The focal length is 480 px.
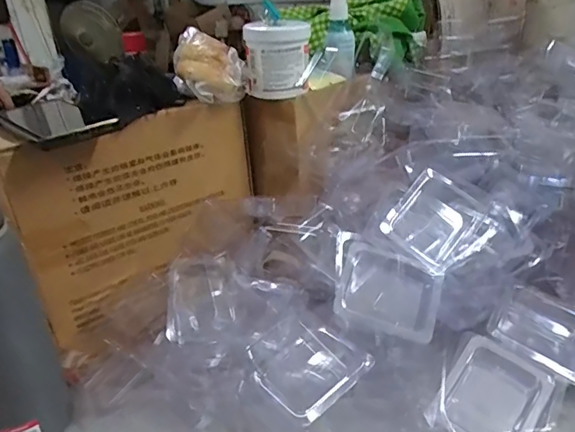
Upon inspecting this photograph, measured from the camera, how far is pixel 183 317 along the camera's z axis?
51.1cm

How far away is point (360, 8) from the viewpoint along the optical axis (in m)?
0.686

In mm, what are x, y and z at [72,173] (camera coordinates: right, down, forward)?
(-221, -43, 496)

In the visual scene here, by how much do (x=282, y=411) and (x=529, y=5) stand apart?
2.936 ft

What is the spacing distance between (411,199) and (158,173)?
11.25 inches

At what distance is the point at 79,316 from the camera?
55.0 centimetres

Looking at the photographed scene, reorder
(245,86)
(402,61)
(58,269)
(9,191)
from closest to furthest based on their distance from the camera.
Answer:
(9,191) → (58,269) → (245,86) → (402,61)

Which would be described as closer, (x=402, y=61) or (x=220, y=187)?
(x=220, y=187)

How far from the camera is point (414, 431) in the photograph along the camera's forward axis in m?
0.470

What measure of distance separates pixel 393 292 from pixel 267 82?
0.281 m

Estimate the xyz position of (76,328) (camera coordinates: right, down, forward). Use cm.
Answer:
(-24.0, 12.7, 55.0)

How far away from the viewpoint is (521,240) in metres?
0.531

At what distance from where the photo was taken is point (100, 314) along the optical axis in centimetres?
56.4

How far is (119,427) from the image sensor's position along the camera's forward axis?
1.571ft

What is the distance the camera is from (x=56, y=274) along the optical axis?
20.51 inches

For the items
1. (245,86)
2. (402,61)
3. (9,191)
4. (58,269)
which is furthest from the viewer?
(402,61)

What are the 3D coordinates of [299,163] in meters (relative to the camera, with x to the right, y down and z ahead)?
(0.015, -0.065, 0.603)

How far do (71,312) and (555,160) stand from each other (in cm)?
56.7

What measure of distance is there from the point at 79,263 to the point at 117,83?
0.201 m

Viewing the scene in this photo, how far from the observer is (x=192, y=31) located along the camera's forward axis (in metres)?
0.581

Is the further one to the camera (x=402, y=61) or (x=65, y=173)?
(x=402, y=61)

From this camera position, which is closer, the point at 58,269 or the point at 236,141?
the point at 58,269

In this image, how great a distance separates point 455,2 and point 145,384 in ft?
2.224
